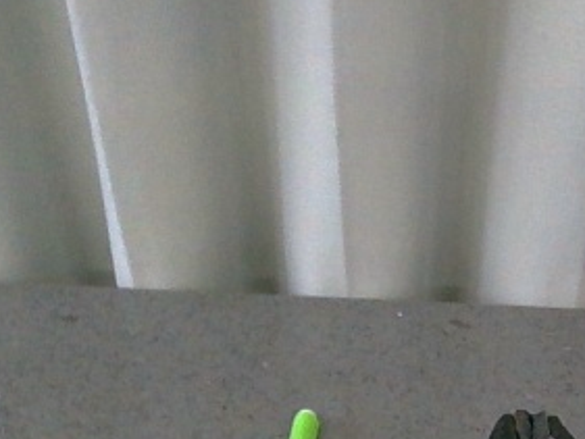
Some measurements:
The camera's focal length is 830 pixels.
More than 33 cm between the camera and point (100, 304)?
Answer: Yep
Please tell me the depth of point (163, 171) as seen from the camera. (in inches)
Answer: 24 in
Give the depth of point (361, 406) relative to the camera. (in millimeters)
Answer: 528 mm
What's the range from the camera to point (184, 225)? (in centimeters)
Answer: 64 cm
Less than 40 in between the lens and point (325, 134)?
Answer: Yep
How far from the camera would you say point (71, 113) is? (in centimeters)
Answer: 62 cm
